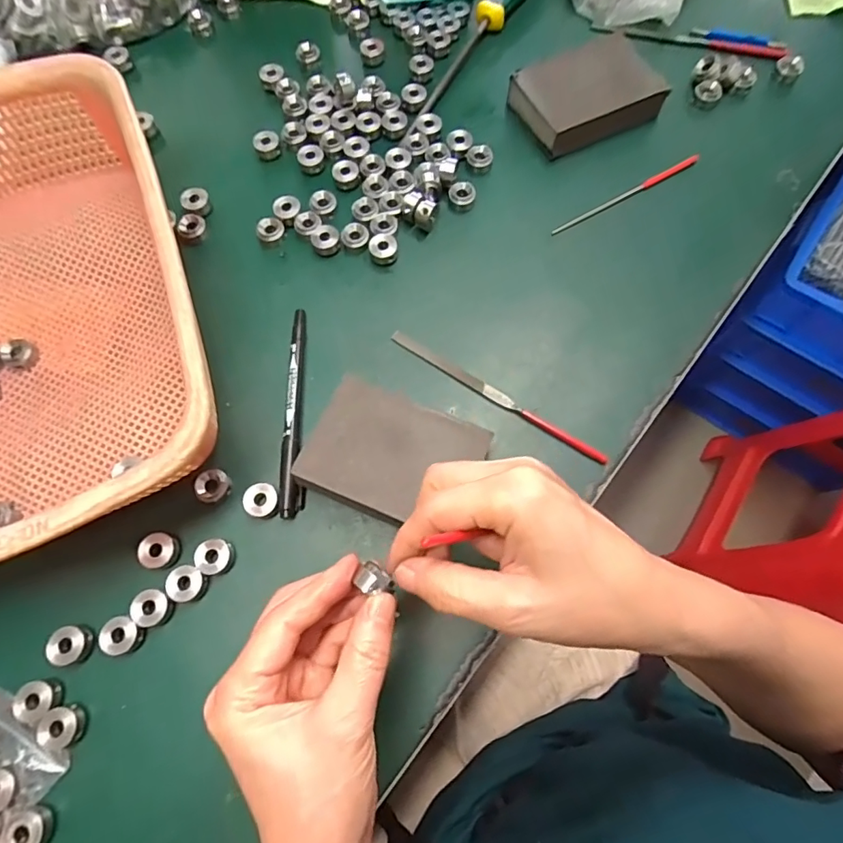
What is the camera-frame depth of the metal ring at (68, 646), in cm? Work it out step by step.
Opposite edges: (45, 646), (92, 646)
Real span across the view ≈ 2.6 cm
Span in the image = 92 - 45 = 47 px
Focal length ≈ 500 px
Depth = focal length * real span / span in the image = 500 * 2.6 / 47 = 27.7 cm
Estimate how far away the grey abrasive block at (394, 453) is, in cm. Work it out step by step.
Opposite edges: (331, 396), (484, 460)
Real span across the view ≈ 9.7 cm
Span in the image = sqrt((484 - 331)^2 + (460 - 396)^2) = 166 px
Depth = focal length * real span / span in the image = 500 * 9.7 / 166 = 29.2 cm
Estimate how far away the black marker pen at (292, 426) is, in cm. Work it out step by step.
Opposite edges: (295, 311), (292, 519)
Real span across the view ≈ 13.2 cm
Span in the image = sqrt((295 - 292)^2 + (519 - 311)^2) = 208 px
Depth = focal length * real span / span in the image = 500 * 13.2 / 208 = 31.7 cm
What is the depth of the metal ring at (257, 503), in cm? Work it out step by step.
Opposite edges: (261, 482), (261, 519)
Real span across the view ≈ 2.2 cm
Span in the image = 519 - 482 = 37 px
Depth = focal length * real span / span in the image = 500 * 2.2 / 37 = 29.7 cm
